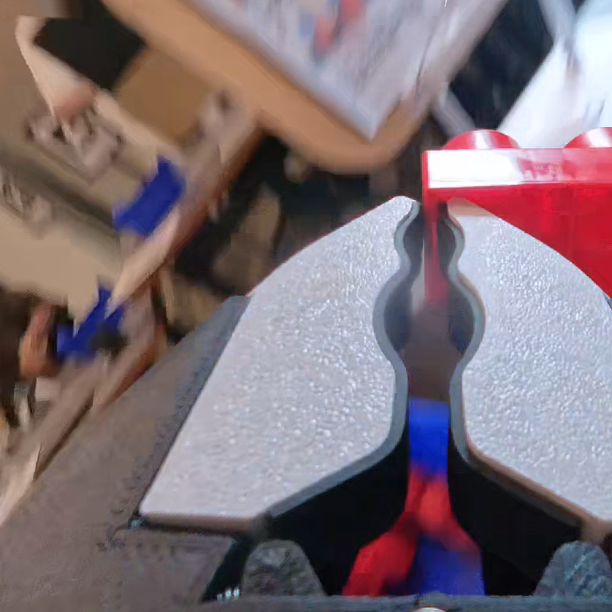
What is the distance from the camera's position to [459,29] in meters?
0.367

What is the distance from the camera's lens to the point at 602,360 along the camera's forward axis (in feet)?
0.258

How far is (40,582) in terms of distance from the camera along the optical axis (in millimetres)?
68

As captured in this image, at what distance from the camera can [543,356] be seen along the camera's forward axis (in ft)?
0.265

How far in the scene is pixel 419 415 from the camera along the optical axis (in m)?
0.332

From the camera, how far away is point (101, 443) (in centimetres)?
8.1

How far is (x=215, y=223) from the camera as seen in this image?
1.754 metres

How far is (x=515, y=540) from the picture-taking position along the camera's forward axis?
7.0 cm

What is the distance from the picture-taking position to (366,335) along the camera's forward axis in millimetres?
89
